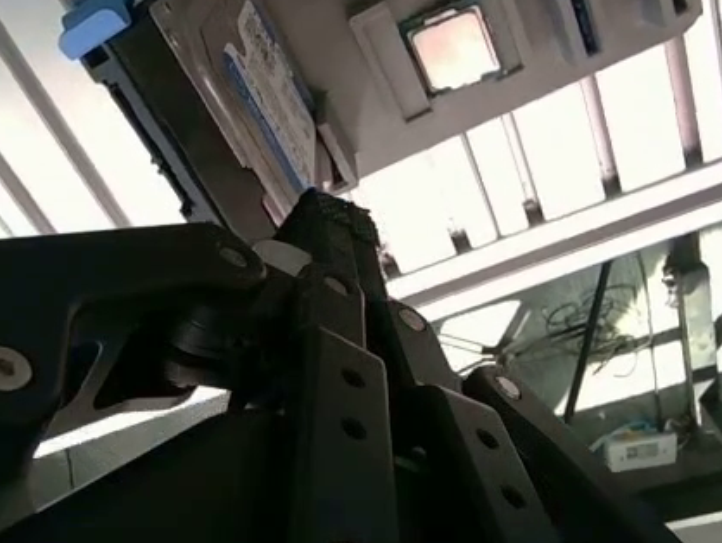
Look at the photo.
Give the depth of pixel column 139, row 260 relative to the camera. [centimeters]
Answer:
9.6 cm from the camera.
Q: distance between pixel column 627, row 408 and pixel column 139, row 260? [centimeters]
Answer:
Approximately 166.1 cm.
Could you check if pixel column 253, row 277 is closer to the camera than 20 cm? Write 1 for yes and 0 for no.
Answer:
1
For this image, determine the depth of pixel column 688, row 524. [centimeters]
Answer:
Roughly 175.9 cm.
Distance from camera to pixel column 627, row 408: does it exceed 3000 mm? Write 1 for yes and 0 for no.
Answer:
0
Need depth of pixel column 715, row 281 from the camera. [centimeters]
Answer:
Looks like 143.8 cm.
